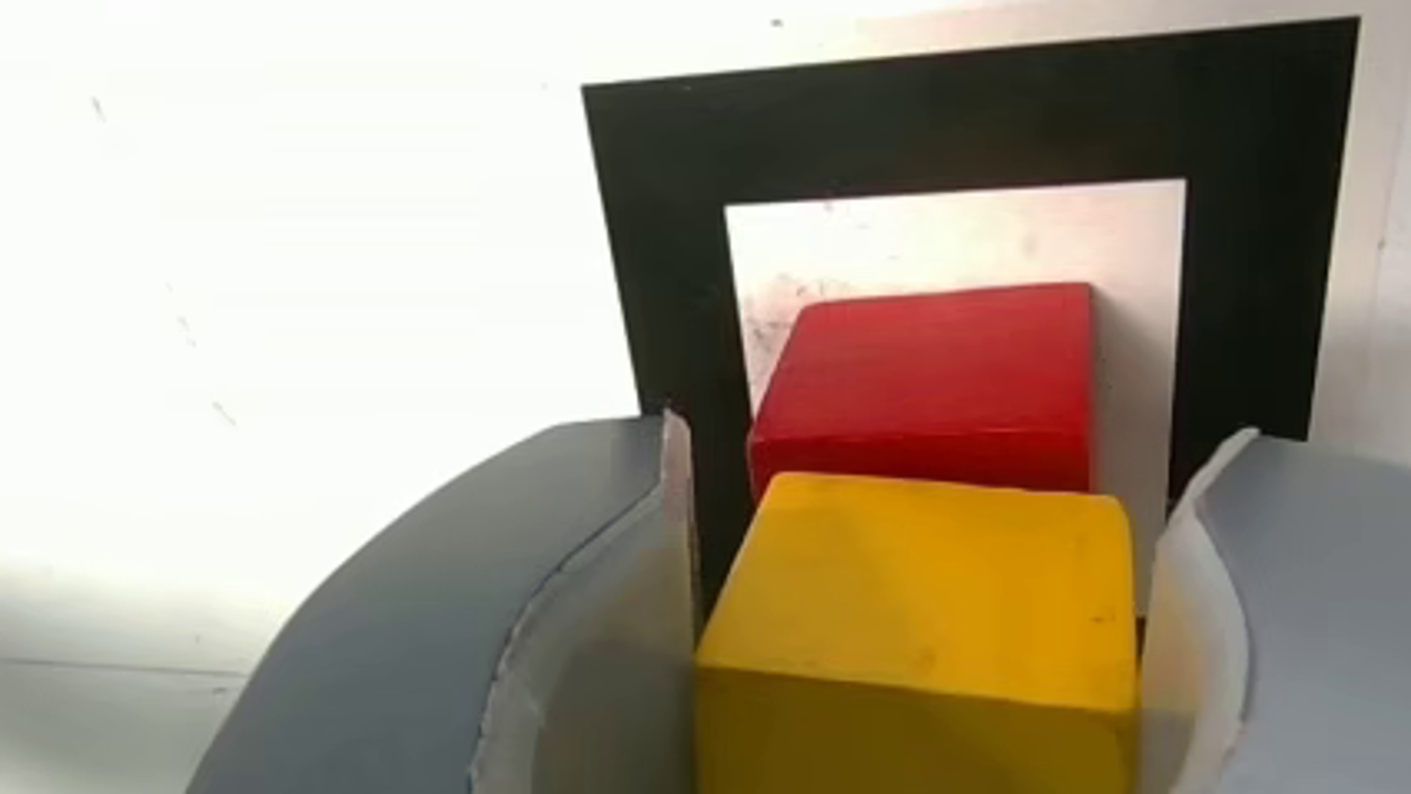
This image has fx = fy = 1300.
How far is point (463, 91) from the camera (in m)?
0.184
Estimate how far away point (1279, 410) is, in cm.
18.0
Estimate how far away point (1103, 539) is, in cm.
13.1
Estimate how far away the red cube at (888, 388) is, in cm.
16.1
